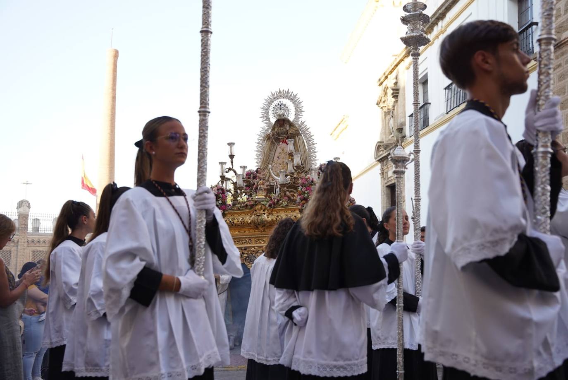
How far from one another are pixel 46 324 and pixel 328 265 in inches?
97.8

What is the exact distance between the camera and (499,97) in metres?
2.12

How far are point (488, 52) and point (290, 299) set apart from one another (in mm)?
2166

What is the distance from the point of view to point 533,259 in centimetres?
179

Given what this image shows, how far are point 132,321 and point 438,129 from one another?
12.1 metres

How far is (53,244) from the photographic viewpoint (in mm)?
4520

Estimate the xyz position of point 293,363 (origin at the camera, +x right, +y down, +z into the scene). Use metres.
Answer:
(0.06, 1.10, 3.56)

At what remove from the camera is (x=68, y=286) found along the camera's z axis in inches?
170

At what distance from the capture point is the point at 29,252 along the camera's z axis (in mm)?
26844

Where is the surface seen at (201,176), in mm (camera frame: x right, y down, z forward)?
(-419, -70, 2828)

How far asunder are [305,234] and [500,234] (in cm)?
195

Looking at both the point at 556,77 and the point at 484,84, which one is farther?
the point at 556,77

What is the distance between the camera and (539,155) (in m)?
2.05

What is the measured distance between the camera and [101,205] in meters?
3.80

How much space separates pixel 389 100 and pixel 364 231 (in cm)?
1515

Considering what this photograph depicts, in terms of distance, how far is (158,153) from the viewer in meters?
2.95

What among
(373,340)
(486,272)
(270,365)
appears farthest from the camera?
(270,365)

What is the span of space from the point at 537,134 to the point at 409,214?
521 inches

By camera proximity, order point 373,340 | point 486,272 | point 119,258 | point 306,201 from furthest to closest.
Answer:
point 306,201 → point 373,340 → point 119,258 → point 486,272

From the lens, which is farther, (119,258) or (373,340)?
(373,340)

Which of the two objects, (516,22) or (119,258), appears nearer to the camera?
(119,258)

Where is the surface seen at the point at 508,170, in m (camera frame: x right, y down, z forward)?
(0.73, -0.06, 1.82)

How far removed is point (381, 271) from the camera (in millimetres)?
3428
